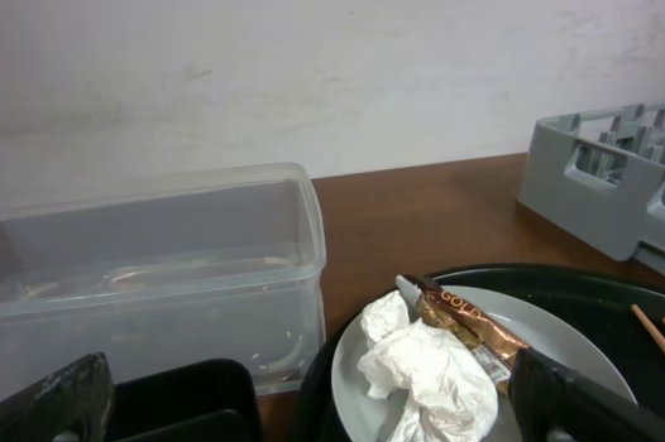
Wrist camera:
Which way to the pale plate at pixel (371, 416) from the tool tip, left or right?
right

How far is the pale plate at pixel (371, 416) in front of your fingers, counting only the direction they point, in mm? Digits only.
118

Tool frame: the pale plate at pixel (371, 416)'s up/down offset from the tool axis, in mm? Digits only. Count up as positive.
-159

